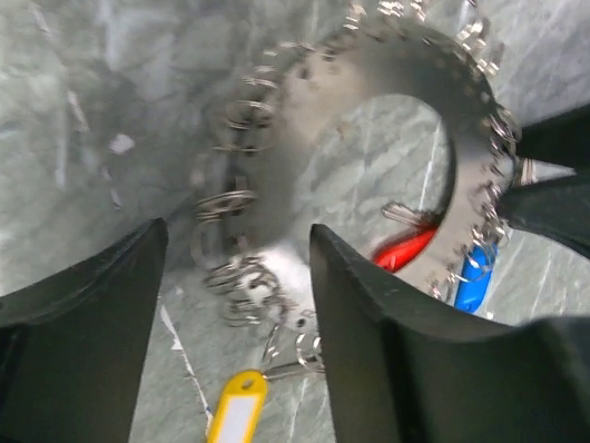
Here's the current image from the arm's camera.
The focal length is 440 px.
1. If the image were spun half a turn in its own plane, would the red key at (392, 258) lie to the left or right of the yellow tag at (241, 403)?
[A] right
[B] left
[B] left
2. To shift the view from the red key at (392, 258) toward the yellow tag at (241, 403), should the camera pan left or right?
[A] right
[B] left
[B] left
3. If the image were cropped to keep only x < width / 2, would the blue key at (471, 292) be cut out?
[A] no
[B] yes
[B] yes
